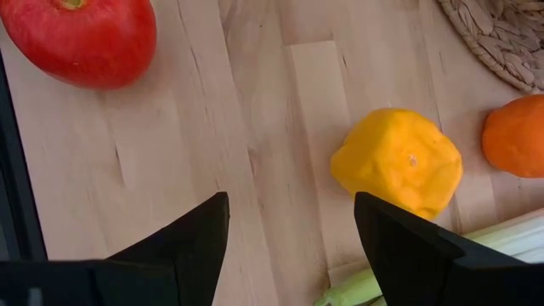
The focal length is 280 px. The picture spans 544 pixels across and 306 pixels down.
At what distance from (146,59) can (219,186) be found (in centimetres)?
10.1

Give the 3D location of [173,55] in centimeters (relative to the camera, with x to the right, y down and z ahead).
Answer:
(-7.4, -7.5, 20.9)

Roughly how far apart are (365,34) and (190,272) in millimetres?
247

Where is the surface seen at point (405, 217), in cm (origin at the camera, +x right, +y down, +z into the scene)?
(4.0, 1.8, 8.2)

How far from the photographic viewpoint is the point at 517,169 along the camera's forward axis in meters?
0.241

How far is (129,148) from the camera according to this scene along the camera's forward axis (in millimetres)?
201

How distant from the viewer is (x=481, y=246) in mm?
65

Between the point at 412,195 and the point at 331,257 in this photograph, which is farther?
the point at 331,257

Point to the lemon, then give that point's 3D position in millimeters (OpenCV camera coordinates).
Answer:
(395,161), at (74, 4, 164)

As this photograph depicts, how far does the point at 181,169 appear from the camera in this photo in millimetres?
208

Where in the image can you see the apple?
(85, 38)

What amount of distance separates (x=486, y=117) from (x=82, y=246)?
1.209 ft

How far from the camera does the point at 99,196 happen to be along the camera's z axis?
195 millimetres

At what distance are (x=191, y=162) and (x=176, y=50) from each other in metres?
0.086

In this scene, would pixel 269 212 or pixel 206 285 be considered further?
pixel 269 212

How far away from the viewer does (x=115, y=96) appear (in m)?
0.199

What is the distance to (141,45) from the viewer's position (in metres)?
0.158

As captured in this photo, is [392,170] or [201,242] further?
[392,170]

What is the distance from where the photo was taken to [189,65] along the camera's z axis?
211 mm
